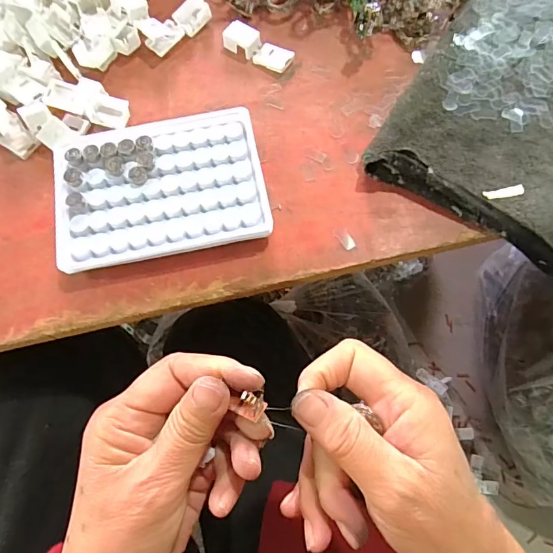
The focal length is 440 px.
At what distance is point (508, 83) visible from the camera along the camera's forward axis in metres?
0.300

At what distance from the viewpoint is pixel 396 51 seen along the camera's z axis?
32.8 centimetres

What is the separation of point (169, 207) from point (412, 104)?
6.95 inches

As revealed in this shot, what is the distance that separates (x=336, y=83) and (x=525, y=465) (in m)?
0.614

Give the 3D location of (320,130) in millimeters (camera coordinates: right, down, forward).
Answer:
(31, -103, 305)

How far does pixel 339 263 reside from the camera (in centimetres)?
27.0

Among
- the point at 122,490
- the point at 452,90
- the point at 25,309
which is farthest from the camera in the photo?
the point at 452,90

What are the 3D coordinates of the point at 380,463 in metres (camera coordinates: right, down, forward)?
(0.045, 0.080, 0.186)

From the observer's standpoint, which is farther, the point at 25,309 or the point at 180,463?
the point at 25,309

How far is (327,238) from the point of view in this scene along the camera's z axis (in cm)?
27.6

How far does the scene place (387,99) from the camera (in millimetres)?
311

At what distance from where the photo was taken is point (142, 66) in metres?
0.331

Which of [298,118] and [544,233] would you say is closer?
[544,233]

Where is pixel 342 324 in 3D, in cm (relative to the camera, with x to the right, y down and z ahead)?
(8.2, 5.9, 54.0)

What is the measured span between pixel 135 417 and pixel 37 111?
225 millimetres

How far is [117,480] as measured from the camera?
18.9 centimetres

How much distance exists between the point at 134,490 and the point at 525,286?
0.641 m

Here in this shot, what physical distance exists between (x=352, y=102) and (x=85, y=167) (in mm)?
189

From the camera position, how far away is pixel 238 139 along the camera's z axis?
0.289 m

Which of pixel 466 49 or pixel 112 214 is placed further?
pixel 466 49

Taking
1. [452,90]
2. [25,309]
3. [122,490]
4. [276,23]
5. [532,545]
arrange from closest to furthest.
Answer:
[122,490] → [25,309] → [452,90] → [276,23] → [532,545]

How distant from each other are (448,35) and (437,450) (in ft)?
0.931

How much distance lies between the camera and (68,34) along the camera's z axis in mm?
330
